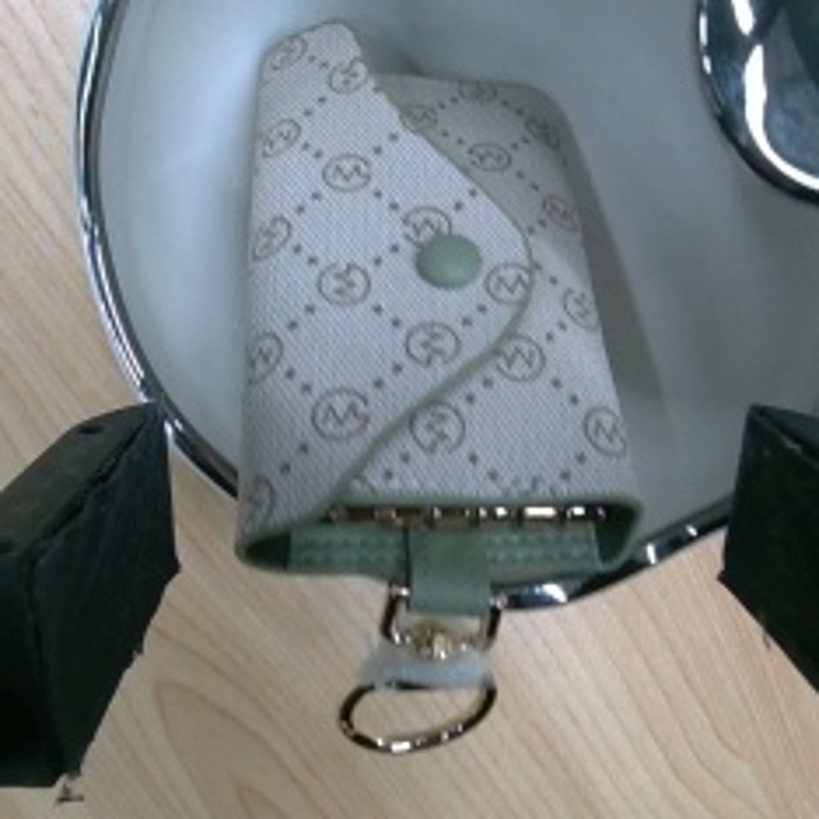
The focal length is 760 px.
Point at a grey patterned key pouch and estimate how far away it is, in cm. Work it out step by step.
Position in the image: (439, 481)
Endpoints: (246, 384), (613, 396)
Span in the image = √((613 − 246)² + (396 − 384)²) = 367 px
Actual span ≈ 5.9 cm
Distance from the camera = focal length × actual span ÷ span in the image = 760 × 5.9 ÷ 367 = 12.2 cm
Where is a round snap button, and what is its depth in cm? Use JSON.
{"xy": [449, 257], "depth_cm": 12.5}
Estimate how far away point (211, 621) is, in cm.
20.3
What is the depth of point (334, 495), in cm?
10.6
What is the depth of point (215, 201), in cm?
14.9
